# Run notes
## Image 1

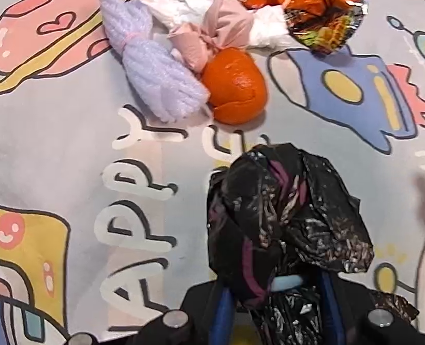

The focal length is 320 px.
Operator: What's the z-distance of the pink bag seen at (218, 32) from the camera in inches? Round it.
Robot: Estimated at 9 inches.
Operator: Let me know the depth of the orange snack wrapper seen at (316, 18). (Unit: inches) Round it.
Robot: It's roughly 11 inches from the lens.
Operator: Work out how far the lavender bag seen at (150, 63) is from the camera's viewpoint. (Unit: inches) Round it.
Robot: I'd estimate 8 inches.
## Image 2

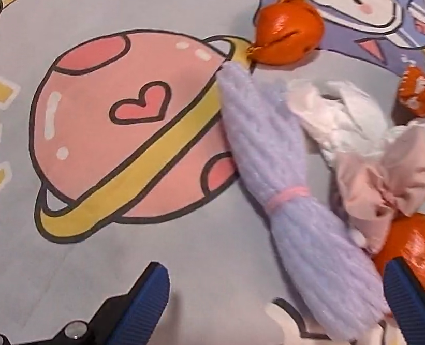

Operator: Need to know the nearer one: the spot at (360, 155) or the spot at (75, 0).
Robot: It's the spot at (360, 155).
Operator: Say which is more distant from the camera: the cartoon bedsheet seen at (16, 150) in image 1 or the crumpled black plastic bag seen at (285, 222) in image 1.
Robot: The cartoon bedsheet sits farther back.
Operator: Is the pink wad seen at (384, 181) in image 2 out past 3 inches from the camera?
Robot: yes
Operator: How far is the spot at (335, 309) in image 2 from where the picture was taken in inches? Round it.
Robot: The depth is 5 inches.
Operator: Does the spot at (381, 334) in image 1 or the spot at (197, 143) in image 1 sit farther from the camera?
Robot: The spot at (197, 143) in image 1.
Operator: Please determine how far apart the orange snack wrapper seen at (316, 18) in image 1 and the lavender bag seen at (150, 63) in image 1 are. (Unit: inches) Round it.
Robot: 7 inches
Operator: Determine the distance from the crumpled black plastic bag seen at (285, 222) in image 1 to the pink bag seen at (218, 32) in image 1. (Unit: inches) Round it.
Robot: Around 7 inches, point to point.
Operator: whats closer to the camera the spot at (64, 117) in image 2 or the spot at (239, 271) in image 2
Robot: Should be the spot at (239, 271) in image 2.
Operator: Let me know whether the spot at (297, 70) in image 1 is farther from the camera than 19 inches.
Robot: no
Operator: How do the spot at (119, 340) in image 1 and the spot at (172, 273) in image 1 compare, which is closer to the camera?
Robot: It looks like the spot at (119, 340) in image 1 is nearer.
